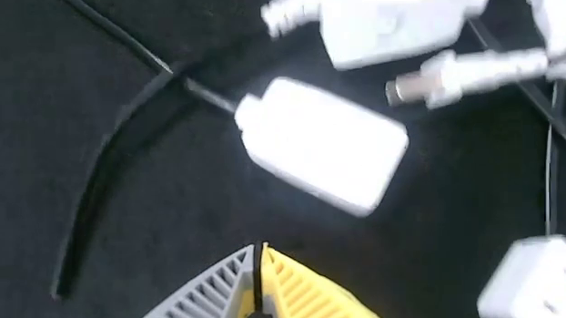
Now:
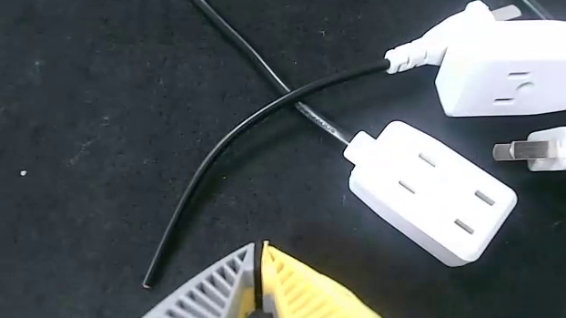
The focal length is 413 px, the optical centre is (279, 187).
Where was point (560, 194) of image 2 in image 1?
[457, 124]
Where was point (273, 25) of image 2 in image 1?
[149, 3]
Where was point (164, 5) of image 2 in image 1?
[31, 1]
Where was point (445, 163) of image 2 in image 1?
[332, 113]
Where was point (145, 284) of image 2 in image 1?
[55, 293]
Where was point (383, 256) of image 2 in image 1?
[294, 218]
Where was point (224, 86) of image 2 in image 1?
[106, 74]
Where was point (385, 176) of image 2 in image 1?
[276, 136]
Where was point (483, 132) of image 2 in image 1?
[375, 77]
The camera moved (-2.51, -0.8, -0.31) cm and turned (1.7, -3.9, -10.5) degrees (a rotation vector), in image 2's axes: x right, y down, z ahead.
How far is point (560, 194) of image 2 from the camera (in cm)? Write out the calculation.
Same point in image 1: (457, 124)
Lens distortion: small
With the camera's turn undone = (457, 124) rotated by (-1.7, 3.9, 10.5) degrees = (498, 172)
Shift in x = 498 - 560 = -62 px
Pixels from centre = 498 - 279 = 219 px
Depth = (focal length × move right - pixels from centre × move ahead) / shift = (413 × (-2.51) - 219 × (-0.31)) / (-62) = (-1036.63 - (-67.89)) / (-62) = -968.74 / (-62) = 15.6 cm
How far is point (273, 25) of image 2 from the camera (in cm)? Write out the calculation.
Same point in image 1: (149, 3)
Lens distortion: small
With the camera's turn undone = (149, 3) rotated by (-1.7, 3.9, 10.5) degrees = (214, 3)
Shift in x = 214 - 273 = -59 px
Pixels from centre = 214 - 279 = -65 px
Depth = (focal length × move right - pixels from centre × move ahead) / shift = (413 × (-2.51) - (-65) × (-0.31)) / (-59) = (-1036.63 - 20.15) / (-59) = -1056.78 / (-59) = 17.9 cm
